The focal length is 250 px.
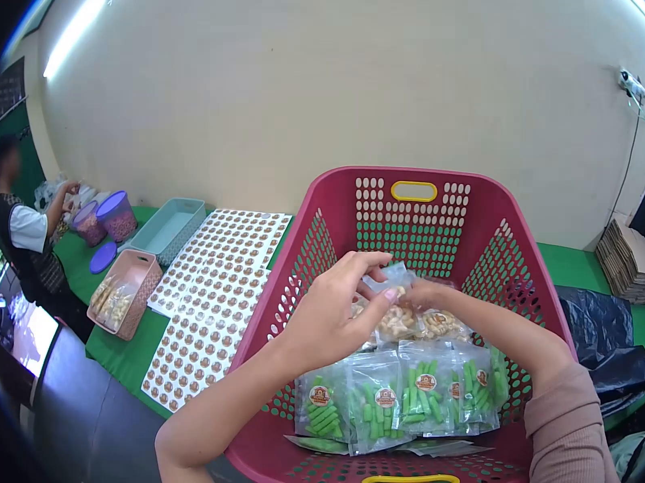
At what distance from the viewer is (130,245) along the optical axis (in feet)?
2.509

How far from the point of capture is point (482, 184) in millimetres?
432

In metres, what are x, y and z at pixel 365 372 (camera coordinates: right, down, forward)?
(0.064, 0.208, 0.348)

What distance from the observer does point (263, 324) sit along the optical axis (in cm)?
29.5

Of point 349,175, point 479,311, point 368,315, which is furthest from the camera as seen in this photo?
point 349,175

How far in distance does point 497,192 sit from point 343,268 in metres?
0.412

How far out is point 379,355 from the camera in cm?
37.9

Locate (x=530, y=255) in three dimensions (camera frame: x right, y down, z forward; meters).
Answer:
(0.349, 0.027, 0.309)

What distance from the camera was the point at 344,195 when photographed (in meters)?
0.533

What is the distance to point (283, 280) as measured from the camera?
1.168 feet

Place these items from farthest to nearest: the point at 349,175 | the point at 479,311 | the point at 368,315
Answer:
the point at 349,175 → the point at 479,311 → the point at 368,315

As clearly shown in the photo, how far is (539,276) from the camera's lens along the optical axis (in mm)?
273

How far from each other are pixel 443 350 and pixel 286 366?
0.334 metres

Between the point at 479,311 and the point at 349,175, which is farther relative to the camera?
the point at 349,175

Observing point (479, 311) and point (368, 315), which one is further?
point (479, 311)

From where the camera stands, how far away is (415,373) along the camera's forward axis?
34.5cm

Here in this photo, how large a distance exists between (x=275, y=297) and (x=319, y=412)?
0.633 feet

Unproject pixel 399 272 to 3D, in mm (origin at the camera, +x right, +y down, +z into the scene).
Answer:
(166, 67, 514)

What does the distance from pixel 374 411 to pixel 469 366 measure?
17.8cm

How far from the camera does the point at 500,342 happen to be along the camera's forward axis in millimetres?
231

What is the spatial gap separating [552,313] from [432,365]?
217 mm

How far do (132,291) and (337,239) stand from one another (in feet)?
2.156
